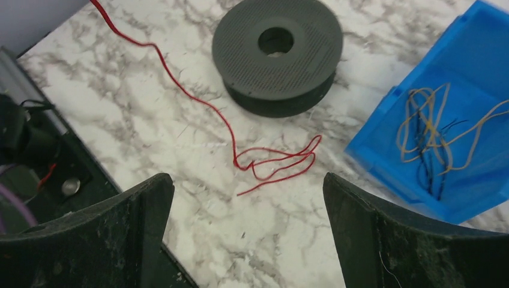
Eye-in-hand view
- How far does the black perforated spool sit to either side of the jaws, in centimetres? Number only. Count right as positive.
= 4.2
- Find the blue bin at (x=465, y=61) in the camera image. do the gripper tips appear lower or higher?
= lower
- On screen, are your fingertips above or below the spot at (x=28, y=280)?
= above
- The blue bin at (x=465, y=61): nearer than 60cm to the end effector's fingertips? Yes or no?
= yes
